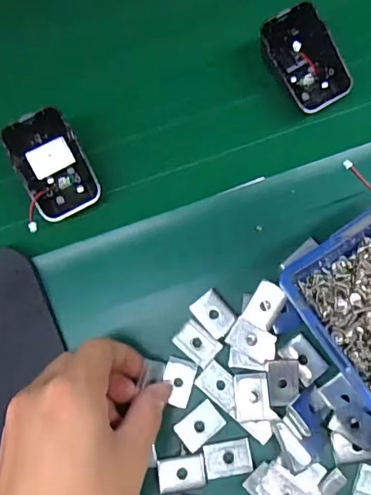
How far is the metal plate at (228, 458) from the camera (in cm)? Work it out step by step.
Edge pixels: (204, 463), (251, 455)
Real span ≈ 2.8 cm
Span in pixels = √((251 − 204)² + (463 − 455)²) = 48 px
Focal length ≈ 470 px
Distance = focal length × real span ÷ span in pixels = 470 × 2.8 ÷ 48 = 27.4 cm
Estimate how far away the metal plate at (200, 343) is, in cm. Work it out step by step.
Edge pixels: (180, 329), (214, 358)
Real span ≈ 2.8 cm
Span in pixels = √((214 − 180)² + (358 − 329)²) = 45 px
Distance = focal length × real span ÷ span in pixels = 470 × 2.8 ÷ 45 = 29.2 cm
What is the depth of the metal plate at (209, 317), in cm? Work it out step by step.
Edge pixels: (199, 297), (228, 332)
Real span ≈ 2.9 cm
Span in pixels = √((228 − 199)² + (332 − 297)²) = 45 px
Distance = focal length × real span ÷ span in pixels = 470 × 2.9 ÷ 45 = 30.3 cm
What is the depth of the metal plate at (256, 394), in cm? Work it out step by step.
Edge pixels: (256, 373), (256, 421)
Real span ≈ 3.0 cm
Span in pixels = 421 − 373 = 48 px
Distance = focal length × real span ÷ span in pixels = 470 × 3.0 ÷ 48 = 29.4 cm
